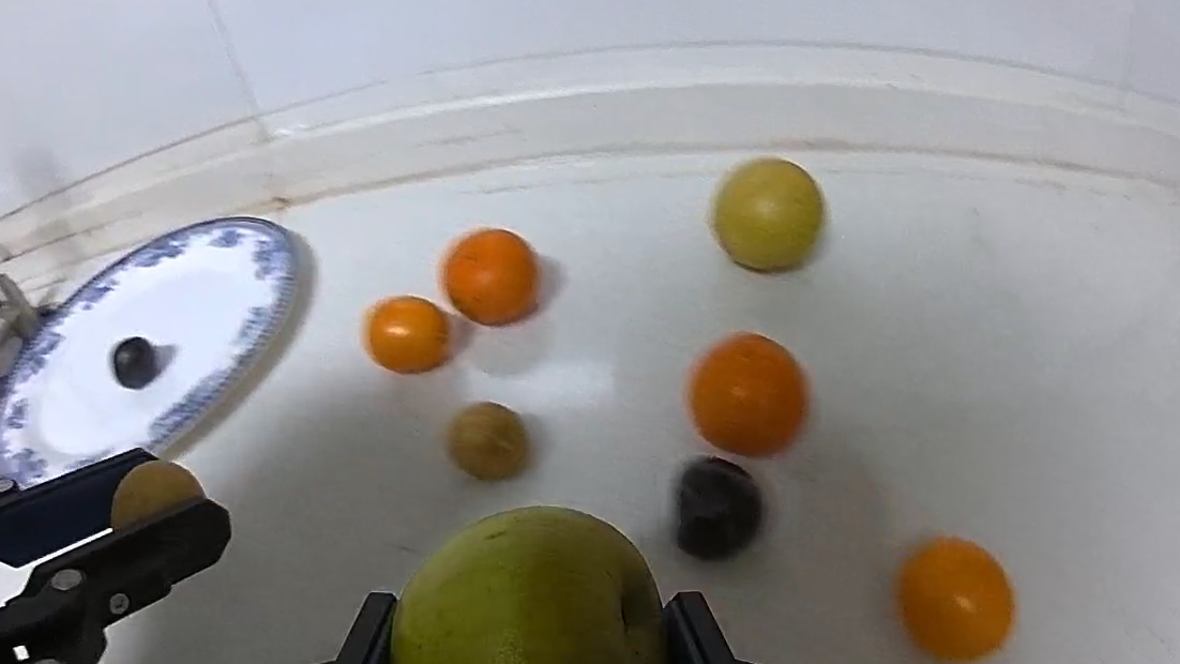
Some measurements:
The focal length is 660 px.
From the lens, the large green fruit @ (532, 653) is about 0.09 m away.
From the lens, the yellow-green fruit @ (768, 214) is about 0.25 m away.
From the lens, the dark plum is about 0.18 m away.
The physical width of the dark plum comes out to 0.03 m.
